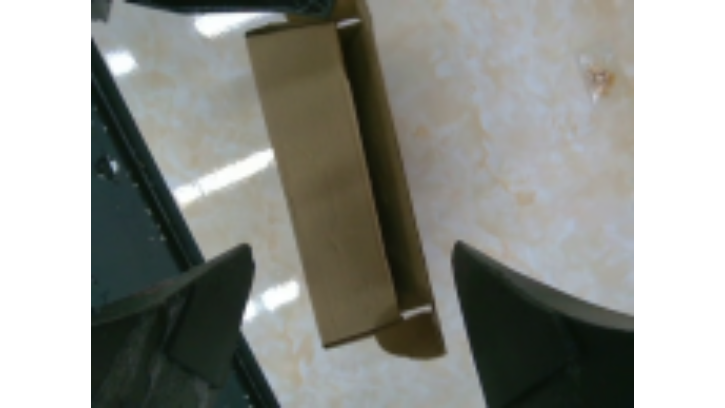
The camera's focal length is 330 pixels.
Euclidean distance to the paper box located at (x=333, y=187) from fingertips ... 4.8 centimetres.
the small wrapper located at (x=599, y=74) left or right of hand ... Right.
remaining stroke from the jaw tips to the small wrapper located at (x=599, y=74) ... 19.6 centimetres.
